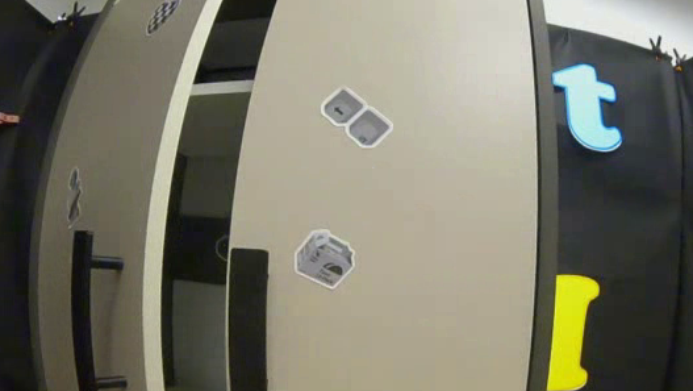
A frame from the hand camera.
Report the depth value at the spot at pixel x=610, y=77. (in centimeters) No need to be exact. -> Close to 95cm.
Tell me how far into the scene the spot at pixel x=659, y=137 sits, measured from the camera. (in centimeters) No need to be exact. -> 89cm from the camera.
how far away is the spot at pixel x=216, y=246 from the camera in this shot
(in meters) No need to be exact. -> About 0.64m.
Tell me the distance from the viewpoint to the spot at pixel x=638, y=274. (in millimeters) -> Around 822mm.
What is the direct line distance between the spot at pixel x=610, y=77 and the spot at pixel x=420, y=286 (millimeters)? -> Approximately 1042mm.
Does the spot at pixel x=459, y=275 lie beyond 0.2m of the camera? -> Yes
